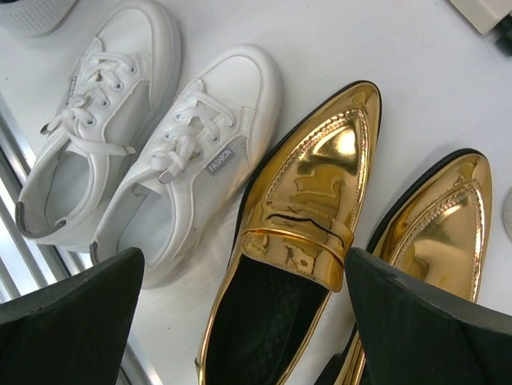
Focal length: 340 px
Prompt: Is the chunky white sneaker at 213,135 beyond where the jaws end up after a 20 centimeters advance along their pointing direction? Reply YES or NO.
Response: NO

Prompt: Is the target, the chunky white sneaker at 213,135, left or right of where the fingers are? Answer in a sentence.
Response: Horizontally, the chunky white sneaker at 213,135 is offset from the gripper to the left.

